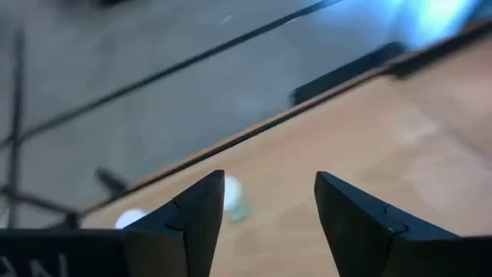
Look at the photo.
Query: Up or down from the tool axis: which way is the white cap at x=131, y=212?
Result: down
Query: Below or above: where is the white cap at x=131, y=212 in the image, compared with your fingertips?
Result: below
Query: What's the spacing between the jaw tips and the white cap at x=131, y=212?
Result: 14.7 cm
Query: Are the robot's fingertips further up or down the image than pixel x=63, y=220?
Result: up
